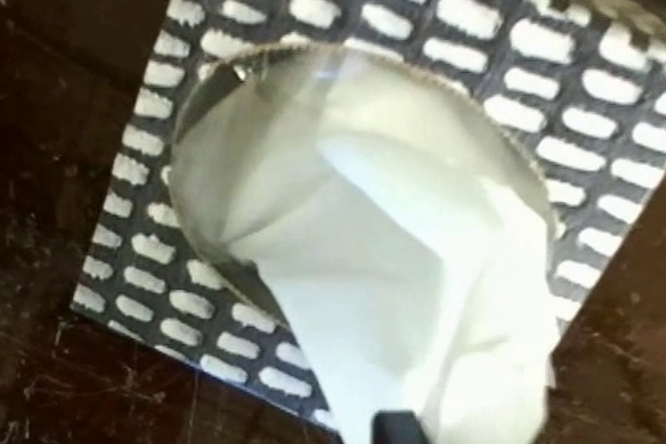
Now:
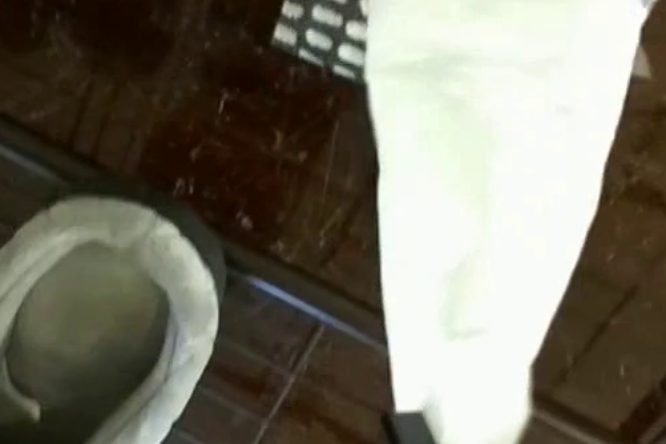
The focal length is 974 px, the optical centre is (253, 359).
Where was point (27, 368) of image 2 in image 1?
out of view
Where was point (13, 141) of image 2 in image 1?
out of view
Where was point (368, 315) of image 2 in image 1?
out of view
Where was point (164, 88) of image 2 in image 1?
out of view
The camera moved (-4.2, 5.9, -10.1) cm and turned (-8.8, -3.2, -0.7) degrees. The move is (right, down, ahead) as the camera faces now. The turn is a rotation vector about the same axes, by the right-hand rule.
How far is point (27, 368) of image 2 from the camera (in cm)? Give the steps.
In image 1: out of view, so can't triangulate
Depth by eye ≈ 40.5 cm
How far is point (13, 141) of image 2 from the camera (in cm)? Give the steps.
In image 1: out of view, so can't triangulate
Depth by eye ≈ 38.4 cm
